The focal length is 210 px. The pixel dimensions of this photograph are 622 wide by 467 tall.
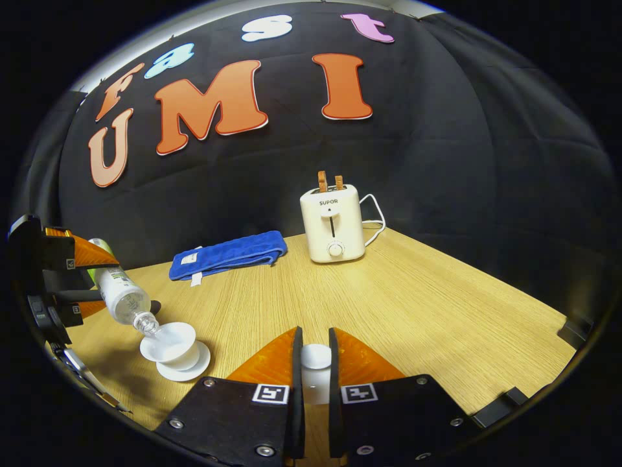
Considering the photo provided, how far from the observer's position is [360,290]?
33.3 cm

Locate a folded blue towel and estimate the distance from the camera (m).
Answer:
[230,254], 0.576 m

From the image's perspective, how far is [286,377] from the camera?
3.07 inches

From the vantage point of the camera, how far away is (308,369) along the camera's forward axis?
0.315 feet

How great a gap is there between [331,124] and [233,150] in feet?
1.064

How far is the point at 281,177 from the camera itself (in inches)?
25.20

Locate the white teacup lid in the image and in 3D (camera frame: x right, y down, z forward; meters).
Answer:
(316, 360), at (0.003, 0.086, 0.103)

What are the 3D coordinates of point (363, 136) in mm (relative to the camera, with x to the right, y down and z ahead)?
(172, -366, 608)

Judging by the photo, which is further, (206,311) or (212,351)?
(206,311)

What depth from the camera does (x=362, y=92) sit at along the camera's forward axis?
0.528 meters

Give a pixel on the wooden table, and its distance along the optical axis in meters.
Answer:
(414,305), 0.256 meters

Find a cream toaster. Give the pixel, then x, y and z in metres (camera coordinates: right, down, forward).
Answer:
(332, 224), at (0.044, -0.022, 0.434)

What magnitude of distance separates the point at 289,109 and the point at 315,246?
489 mm

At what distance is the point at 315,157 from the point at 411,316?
57.4 centimetres

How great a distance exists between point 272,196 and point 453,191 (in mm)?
600

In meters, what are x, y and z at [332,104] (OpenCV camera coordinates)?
(0.066, -0.469, 0.547)

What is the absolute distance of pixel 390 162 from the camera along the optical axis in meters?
0.656

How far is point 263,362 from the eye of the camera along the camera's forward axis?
91 mm

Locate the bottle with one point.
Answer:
[120, 292]

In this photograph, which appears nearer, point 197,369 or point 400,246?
point 197,369

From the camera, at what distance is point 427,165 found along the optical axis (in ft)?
1.948

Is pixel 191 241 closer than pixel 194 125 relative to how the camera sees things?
No
